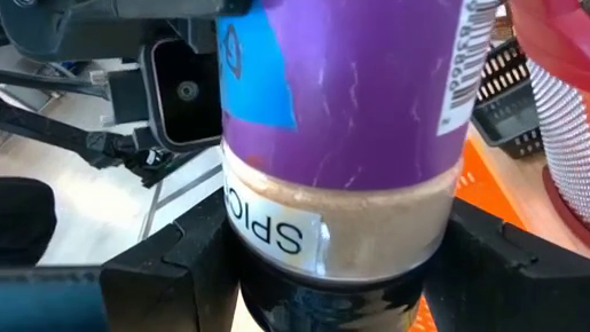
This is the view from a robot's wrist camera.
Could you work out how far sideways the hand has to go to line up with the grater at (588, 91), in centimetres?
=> Right by 13.2 centimetres
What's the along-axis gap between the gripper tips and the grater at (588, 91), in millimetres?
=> 72 millimetres
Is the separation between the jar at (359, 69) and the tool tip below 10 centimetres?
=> Yep
